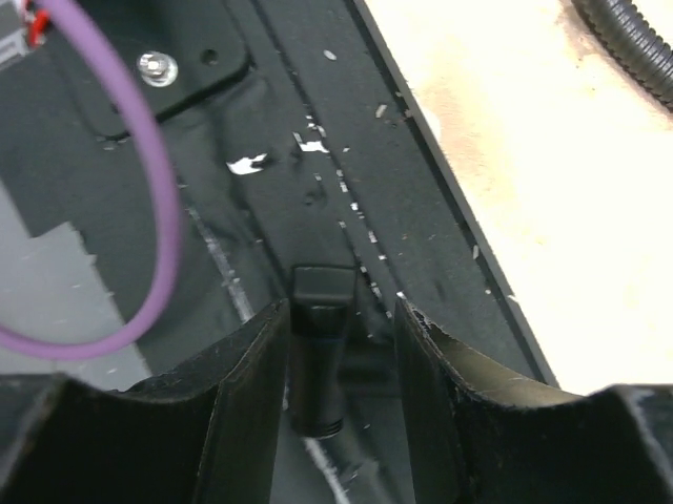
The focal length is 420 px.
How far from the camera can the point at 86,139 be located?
166mm

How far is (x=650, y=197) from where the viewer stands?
0.547ft

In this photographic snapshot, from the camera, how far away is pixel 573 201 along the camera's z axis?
0.552 feet

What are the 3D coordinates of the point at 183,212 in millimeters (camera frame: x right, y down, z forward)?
(-65, -19, 167)

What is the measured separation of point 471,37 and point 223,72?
101mm

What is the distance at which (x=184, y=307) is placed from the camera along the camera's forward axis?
0.552 feet

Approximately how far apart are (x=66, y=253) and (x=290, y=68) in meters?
0.12

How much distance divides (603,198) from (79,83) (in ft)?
0.71

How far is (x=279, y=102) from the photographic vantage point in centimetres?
16.7

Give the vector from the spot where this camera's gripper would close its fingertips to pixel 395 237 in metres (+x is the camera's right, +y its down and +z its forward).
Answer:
(0.023, -0.026, 0.023)

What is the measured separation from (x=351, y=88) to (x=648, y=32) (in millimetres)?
115

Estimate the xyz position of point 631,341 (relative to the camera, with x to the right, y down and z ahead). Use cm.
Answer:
(11.9, 3.5, 17.0)

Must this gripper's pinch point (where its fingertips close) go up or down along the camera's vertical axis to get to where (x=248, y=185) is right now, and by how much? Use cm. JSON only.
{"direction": "up", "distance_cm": 4.8}

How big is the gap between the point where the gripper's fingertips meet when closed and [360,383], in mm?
37

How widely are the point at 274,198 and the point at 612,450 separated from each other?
0.15m

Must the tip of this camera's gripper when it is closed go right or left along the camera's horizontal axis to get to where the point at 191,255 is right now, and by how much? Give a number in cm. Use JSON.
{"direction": "left", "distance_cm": 6.1}

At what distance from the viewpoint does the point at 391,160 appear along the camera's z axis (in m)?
0.17

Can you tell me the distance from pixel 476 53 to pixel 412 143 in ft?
0.15

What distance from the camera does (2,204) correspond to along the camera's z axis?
0.17m

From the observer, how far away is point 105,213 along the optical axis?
167 millimetres

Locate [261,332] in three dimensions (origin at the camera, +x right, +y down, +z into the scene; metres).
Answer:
(-0.022, 0.019, 0.108)

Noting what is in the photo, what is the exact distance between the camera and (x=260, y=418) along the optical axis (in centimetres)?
9.6
